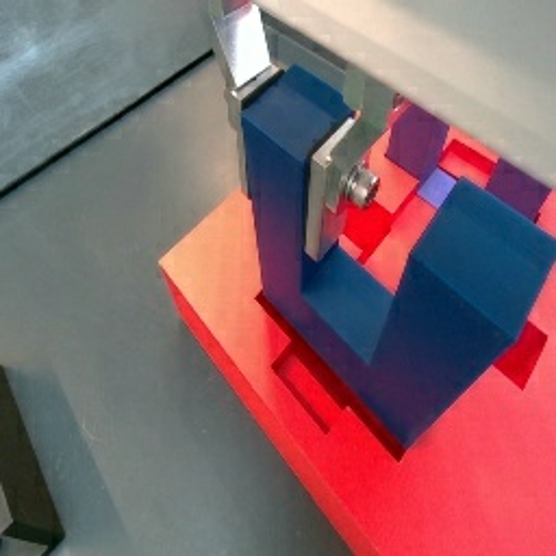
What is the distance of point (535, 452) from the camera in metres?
0.16

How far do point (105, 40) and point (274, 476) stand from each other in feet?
1.28

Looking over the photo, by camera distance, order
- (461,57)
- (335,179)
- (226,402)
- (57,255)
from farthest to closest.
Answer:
(57,255)
(226,402)
(335,179)
(461,57)

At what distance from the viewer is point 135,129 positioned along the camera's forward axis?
0.38m

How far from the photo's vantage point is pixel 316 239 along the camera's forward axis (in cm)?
13.5

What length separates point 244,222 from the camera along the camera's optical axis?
0.24m

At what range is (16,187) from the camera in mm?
345

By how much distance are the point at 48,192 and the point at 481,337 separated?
38.5cm

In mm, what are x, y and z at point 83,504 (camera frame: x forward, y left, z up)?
(211, 118, -107)

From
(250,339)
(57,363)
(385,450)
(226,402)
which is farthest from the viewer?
(57,363)

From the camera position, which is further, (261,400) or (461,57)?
(261,400)

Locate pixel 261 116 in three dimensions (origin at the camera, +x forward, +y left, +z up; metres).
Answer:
(0.125, 0.004, 0.045)

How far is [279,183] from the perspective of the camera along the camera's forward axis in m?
0.13

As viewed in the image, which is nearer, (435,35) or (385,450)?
(435,35)

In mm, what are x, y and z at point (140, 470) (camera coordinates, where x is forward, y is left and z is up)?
(218, 85, -94)

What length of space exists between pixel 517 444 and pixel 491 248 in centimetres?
10.9

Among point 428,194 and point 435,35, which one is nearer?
point 435,35

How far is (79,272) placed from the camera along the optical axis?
292mm

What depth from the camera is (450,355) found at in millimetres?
105

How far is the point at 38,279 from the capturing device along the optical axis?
29.2 cm

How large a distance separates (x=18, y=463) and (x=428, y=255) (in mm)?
237

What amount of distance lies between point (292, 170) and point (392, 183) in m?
0.15
